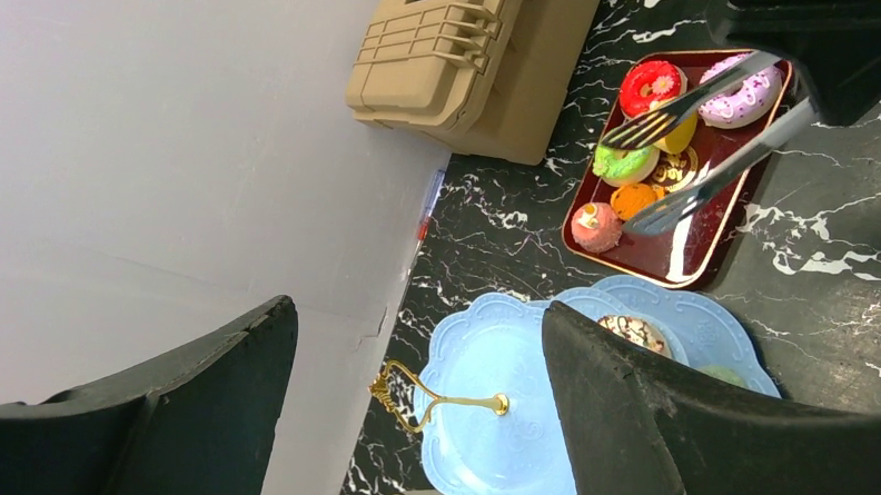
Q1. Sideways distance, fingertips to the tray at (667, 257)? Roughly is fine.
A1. Looks like 25 centimetres to the right.

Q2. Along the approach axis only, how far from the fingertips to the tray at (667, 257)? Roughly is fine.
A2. About 22 centimetres.

